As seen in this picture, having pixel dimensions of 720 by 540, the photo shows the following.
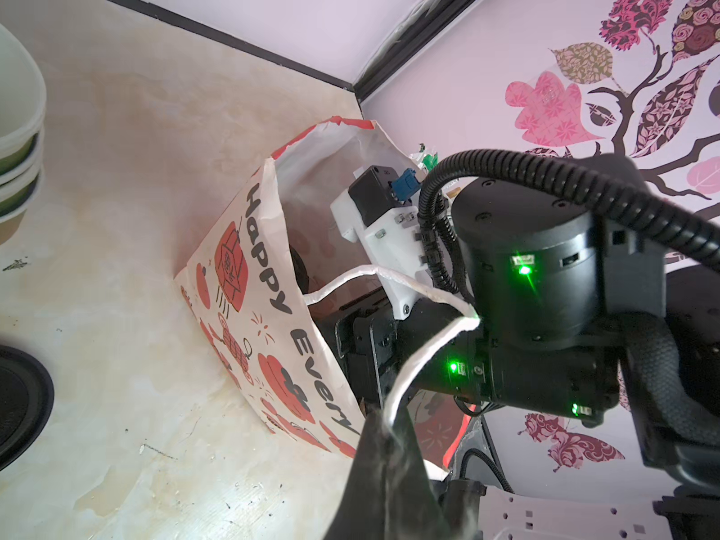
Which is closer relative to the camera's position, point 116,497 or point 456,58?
point 116,497

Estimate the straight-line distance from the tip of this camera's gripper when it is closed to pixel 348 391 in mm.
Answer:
73

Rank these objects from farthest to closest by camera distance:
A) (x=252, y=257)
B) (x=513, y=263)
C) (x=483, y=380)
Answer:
(x=252, y=257) → (x=483, y=380) → (x=513, y=263)

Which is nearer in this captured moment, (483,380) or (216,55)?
(483,380)

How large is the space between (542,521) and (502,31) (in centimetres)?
72.4

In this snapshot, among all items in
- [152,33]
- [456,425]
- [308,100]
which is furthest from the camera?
[308,100]

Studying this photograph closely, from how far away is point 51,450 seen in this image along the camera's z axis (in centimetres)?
26.4

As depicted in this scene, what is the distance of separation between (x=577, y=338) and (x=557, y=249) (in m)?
0.045

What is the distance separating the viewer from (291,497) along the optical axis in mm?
379

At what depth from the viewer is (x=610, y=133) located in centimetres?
46.7

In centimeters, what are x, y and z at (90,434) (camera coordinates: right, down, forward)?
(-22.5, 12.9, 28.1)

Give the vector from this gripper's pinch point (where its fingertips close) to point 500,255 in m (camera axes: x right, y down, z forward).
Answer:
(0.044, -0.052, 0.010)

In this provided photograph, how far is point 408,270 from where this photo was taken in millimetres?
190

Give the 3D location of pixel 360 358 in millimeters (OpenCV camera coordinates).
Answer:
(1, 49, 182)

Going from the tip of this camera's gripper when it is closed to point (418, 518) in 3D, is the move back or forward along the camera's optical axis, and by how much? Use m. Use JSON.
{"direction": "back", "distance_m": 0.038}

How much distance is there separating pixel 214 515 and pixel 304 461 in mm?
106

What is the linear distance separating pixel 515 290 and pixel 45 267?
14.74 inches

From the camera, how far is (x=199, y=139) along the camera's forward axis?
1.350ft

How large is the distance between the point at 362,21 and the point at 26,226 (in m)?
0.608

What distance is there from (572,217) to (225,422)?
0.377m

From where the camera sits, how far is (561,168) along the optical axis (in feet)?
0.308

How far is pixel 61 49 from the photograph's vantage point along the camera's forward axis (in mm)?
332

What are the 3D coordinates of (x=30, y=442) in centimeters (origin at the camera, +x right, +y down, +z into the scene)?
(-23.9, 11.7, 24.8)

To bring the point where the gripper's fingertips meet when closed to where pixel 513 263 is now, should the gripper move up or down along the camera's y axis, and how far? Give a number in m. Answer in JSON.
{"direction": "up", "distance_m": 0.049}

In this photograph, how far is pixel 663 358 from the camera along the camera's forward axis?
0.102m

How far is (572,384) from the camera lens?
13.3cm

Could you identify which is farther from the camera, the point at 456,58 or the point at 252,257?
the point at 456,58
